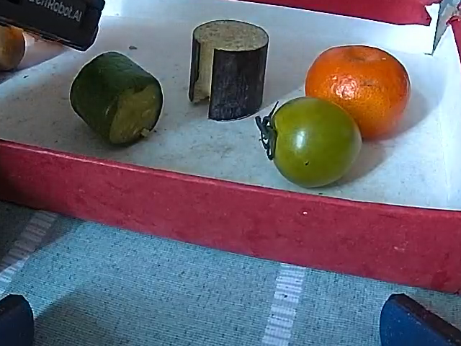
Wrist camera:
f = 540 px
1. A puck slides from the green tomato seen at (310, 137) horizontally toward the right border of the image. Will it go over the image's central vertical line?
no
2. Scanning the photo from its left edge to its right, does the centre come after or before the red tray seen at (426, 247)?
before
